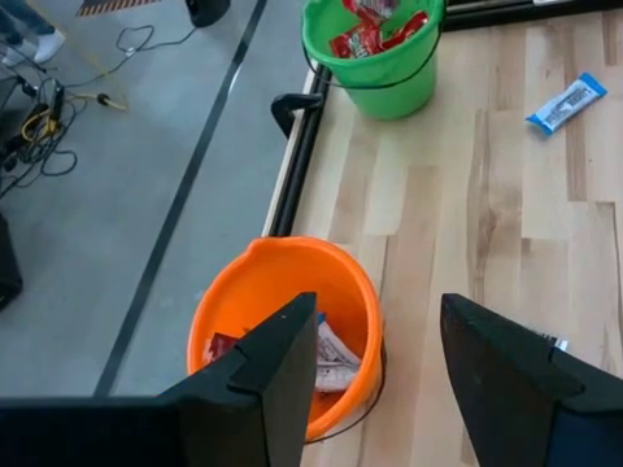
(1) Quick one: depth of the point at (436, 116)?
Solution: 0.534 metres
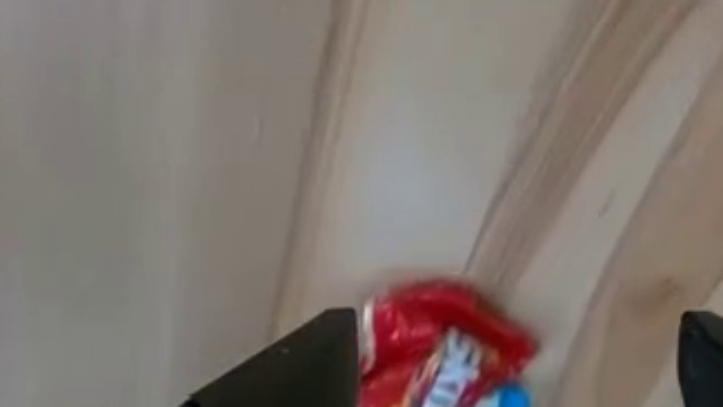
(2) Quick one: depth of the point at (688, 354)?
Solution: 0.097 metres
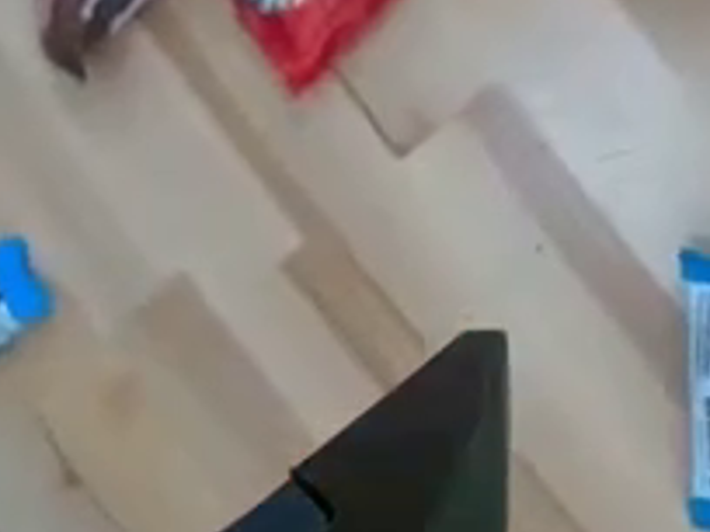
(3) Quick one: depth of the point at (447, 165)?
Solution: 0.366 metres
